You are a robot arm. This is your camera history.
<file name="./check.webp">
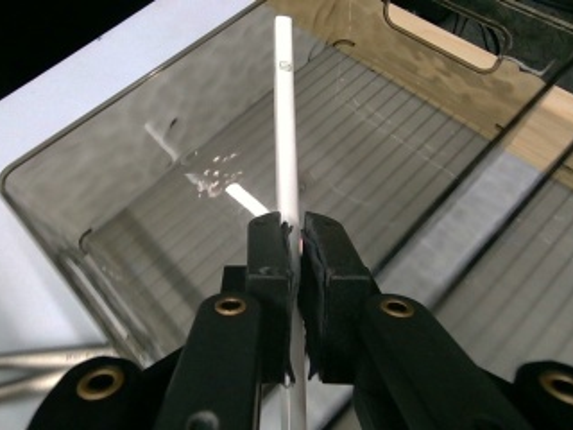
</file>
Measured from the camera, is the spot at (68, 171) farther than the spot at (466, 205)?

no

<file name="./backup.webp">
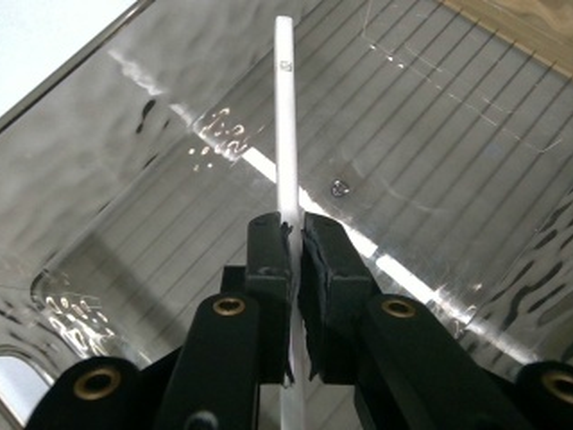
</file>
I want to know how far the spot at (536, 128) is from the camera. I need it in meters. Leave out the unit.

0.187

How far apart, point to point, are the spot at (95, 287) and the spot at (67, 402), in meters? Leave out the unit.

0.131

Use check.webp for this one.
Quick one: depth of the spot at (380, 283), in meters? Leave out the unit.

0.226

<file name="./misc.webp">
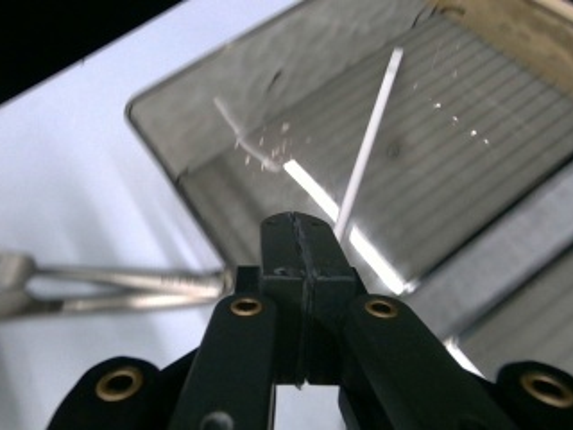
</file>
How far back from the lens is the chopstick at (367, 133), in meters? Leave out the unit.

0.266

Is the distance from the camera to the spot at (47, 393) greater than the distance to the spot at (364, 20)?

no

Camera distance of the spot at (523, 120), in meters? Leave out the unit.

0.262

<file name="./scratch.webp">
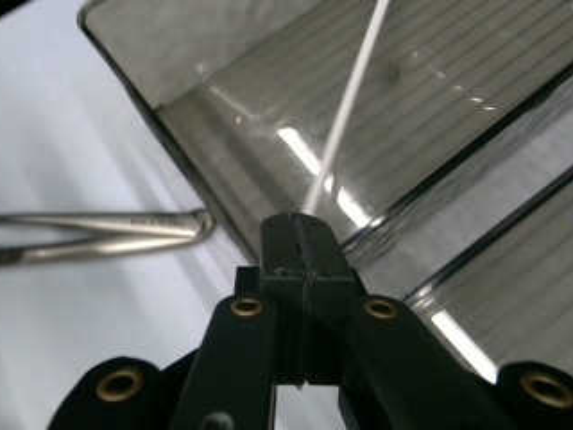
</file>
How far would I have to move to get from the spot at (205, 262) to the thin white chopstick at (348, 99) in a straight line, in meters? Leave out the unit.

0.122

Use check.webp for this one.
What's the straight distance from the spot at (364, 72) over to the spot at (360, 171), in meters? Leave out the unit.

0.088

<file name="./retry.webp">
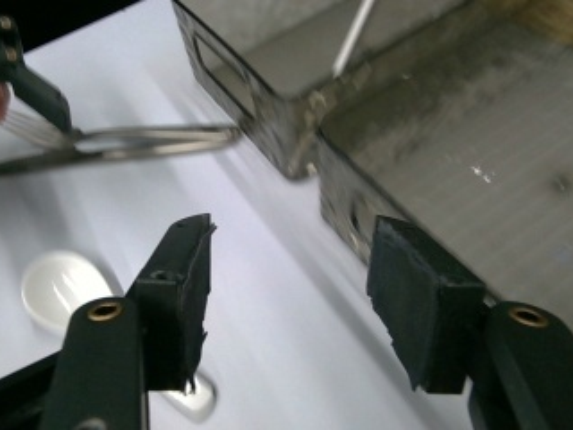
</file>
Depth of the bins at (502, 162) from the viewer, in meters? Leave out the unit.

0.263

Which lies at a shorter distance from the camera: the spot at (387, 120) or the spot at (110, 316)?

spot at (110, 316)

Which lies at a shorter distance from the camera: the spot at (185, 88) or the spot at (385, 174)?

spot at (385, 174)

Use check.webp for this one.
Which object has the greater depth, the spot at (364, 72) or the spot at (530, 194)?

spot at (364, 72)

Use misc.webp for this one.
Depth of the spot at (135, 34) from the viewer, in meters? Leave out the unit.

0.336

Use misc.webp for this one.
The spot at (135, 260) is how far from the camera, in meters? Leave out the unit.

0.244

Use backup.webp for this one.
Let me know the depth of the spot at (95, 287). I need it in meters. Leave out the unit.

0.168

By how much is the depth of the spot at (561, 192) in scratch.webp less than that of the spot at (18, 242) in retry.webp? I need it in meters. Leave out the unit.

0.064

